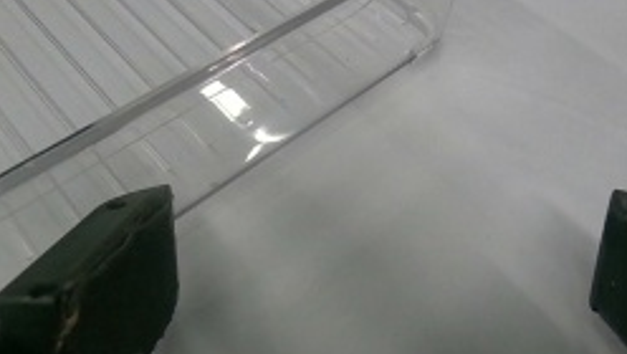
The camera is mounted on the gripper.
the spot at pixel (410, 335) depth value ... 0.11 metres.
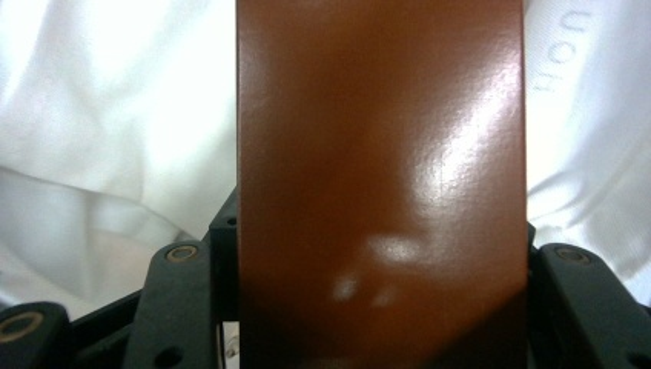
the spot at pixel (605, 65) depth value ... 0.13 metres.
